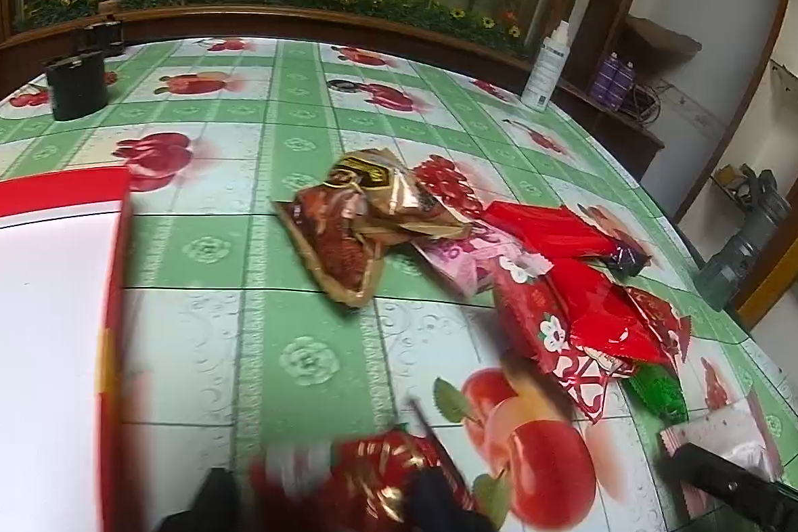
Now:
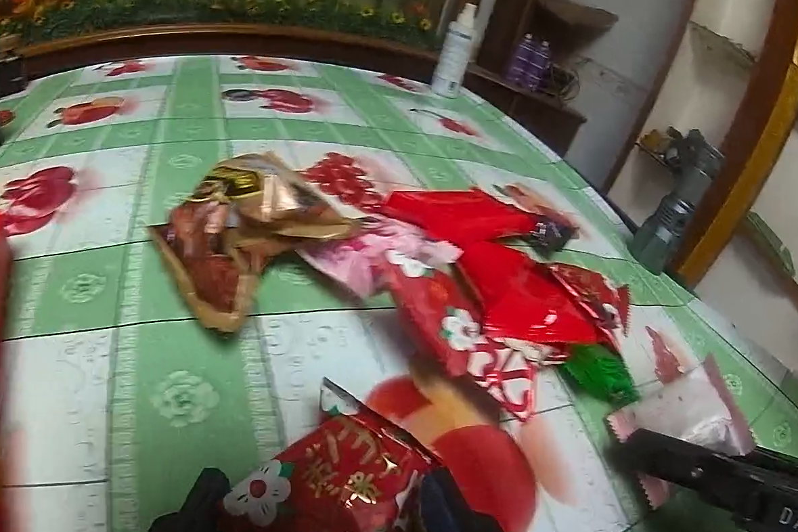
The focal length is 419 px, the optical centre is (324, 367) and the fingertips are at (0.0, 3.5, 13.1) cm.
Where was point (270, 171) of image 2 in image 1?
[397, 169]
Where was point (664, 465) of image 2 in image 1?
[706, 477]
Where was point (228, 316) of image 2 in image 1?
[354, 294]
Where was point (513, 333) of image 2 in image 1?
[591, 344]
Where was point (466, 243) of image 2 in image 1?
[555, 257]
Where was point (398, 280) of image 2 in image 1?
[506, 283]
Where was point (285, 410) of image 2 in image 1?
[397, 383]
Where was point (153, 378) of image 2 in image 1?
[281, 340]
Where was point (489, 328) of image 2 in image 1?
[572, 336]
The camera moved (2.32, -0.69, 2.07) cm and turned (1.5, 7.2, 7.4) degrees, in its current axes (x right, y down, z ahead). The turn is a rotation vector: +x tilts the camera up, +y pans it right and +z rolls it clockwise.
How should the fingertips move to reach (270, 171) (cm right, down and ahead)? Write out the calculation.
Match in image 1: (397, 169)
Lens distortion: too large to triangulate
Depth ≈ 16.9 cm
Right of the camera ≈ -2.4 cm
Down from the camera ≈ -8.7 cm
From the fingertips = (right, down, depth) − fingertips = (-2.4, -8.7, 16.9) − (0.0, 3.5, 13.1) = (-2.4, -12.2, 3.8) cm
Between the fingers? no
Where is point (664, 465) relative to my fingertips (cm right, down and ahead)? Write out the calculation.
Match in image 1: (706, 477)
Lens distortion: too large to triangulate
Depth ≈ 13.0 cm
Right of the camera ≈ 14.4 cm
Down from the camera ≈ 4.1 cm
From the fingertips = (right, down, depth) − fingertips = (14.4, 4.1, 13.0) − (0.0, 3.5, 13.1) = (14.4, 0.6, -0.1) cm
Between the fingers? no
